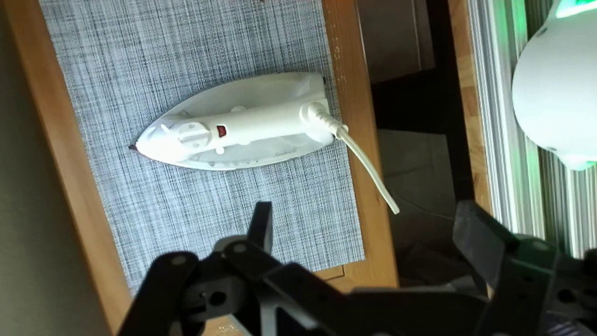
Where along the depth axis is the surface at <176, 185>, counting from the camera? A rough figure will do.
45 cm
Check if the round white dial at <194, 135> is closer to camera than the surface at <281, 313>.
No
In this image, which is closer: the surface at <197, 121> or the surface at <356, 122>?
The surface at <197, 121>
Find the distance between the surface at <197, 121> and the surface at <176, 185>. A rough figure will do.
14 cm
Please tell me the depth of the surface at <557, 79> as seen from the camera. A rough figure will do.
31 cm
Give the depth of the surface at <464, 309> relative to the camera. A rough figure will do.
9 cm
